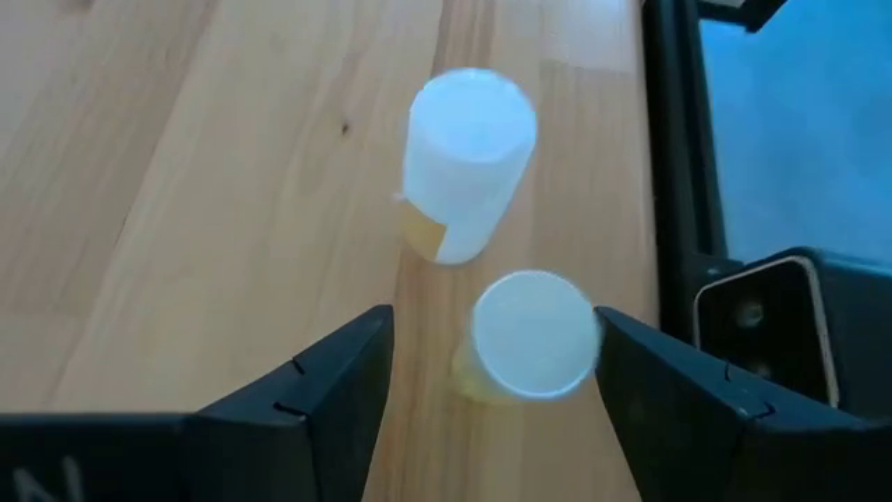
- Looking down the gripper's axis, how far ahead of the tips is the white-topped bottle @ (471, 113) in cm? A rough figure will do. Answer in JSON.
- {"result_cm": 2}
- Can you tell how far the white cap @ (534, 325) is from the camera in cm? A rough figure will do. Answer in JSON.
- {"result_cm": 9}
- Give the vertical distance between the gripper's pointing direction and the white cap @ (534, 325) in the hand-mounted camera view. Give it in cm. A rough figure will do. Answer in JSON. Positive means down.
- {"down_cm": -1}
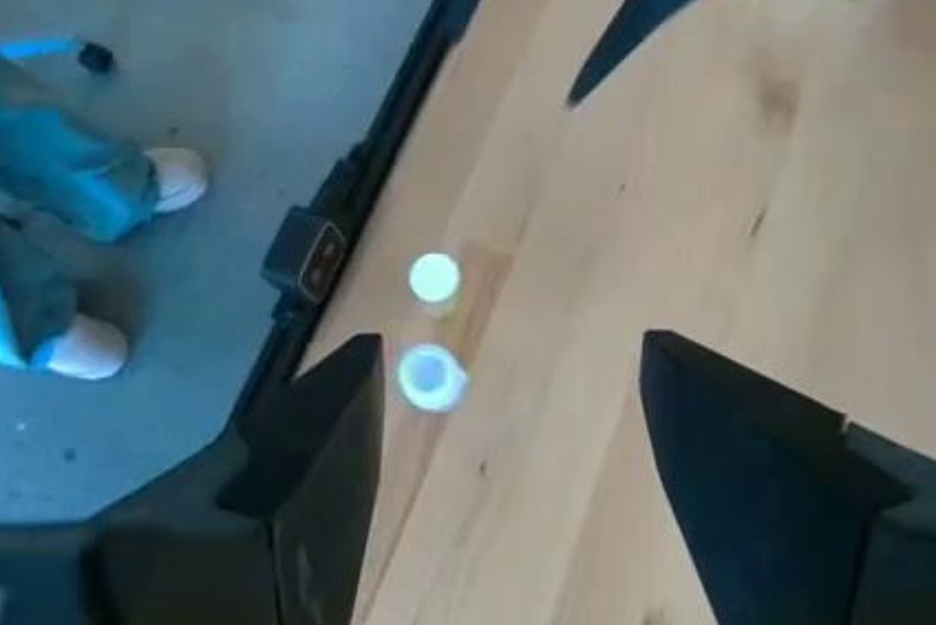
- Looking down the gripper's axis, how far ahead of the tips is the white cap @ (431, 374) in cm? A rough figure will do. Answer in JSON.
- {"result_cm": 23}
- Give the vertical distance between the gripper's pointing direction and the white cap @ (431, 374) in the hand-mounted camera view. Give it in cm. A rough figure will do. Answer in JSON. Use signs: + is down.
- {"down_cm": 15}
